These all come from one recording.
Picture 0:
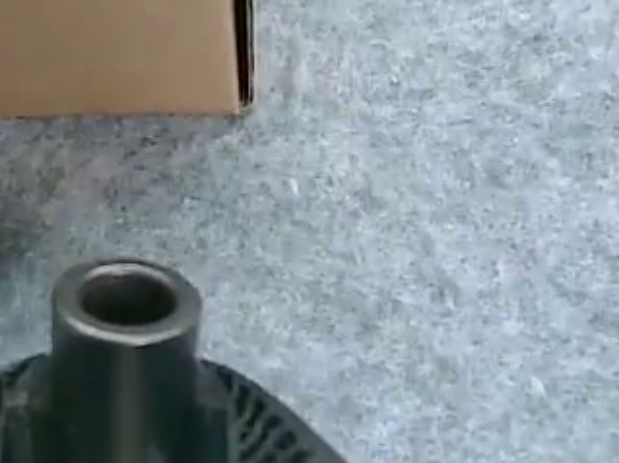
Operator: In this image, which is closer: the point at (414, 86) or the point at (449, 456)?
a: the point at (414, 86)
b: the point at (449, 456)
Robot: b
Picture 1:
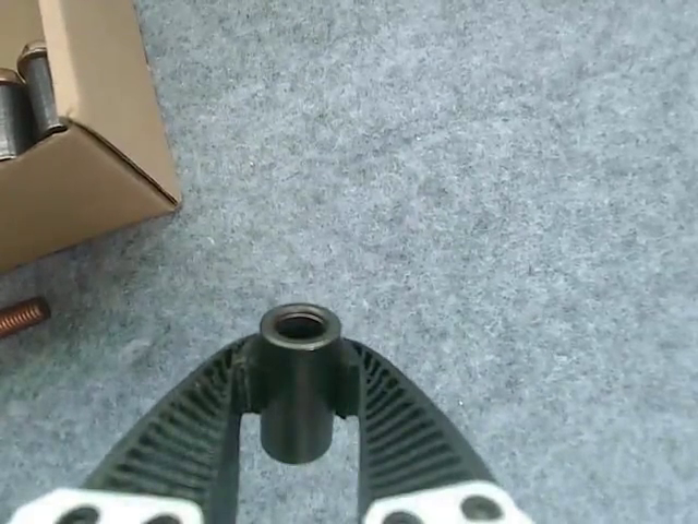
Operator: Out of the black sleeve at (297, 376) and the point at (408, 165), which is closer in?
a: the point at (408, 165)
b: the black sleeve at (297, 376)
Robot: b
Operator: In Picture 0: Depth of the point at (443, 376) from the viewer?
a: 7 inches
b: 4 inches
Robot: a
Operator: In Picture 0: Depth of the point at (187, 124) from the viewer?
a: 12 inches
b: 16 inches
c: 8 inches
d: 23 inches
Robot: c
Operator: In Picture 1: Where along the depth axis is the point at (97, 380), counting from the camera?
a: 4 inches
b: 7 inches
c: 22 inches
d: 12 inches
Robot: b
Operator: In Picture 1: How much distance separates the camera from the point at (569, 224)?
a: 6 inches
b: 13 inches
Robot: a
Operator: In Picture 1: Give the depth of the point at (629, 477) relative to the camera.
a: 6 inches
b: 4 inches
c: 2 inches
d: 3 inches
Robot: a
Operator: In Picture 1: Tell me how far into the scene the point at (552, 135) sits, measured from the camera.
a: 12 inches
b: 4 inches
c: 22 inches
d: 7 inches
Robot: d
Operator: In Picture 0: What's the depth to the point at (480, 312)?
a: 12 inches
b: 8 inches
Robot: b
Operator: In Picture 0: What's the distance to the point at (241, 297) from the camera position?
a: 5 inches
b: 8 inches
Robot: b
